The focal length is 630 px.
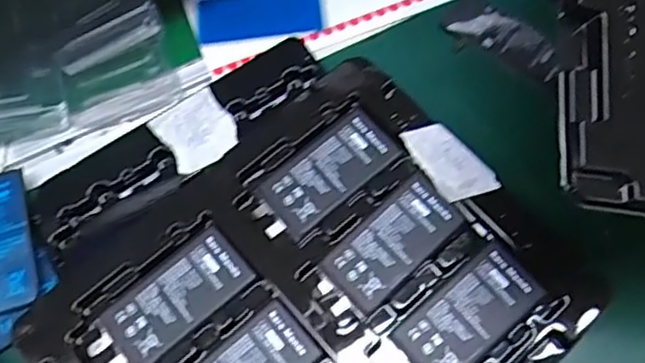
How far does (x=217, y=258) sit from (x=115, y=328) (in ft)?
0.226

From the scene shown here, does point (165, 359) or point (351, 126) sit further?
point (351, 126)

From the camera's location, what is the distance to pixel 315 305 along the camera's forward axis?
363 mm

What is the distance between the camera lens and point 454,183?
1.253ft

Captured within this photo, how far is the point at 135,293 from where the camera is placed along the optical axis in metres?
0.368

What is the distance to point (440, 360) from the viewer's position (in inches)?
13.81

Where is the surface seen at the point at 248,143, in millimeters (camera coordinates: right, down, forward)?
(-47, -24, 404)

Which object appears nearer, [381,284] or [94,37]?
[381,284]

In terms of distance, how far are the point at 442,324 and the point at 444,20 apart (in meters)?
0.220

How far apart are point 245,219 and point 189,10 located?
0.593 feet

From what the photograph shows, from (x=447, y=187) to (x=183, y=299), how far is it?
169mm

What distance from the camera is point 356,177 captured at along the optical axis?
390mm

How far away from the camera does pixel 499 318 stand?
1.174ft

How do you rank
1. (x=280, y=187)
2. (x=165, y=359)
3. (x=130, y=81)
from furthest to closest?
1. (x=130, y=81)
2. (x=280, y=187)
3. (x=165, y=359)

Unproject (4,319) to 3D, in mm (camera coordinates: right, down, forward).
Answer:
(-187, 81, 373)

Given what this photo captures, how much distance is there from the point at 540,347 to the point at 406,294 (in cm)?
7.9

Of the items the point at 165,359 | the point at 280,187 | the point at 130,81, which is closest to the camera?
the point at 165,359

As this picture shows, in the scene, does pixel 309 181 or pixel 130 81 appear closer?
pixel 309 181

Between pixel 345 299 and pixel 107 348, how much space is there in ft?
0.452

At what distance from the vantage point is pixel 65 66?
428mm

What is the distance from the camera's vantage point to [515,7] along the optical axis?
0.447 metres

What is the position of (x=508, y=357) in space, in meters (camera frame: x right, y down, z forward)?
(0.104, 0.098, 0.354)

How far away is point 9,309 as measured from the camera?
14.76 inches
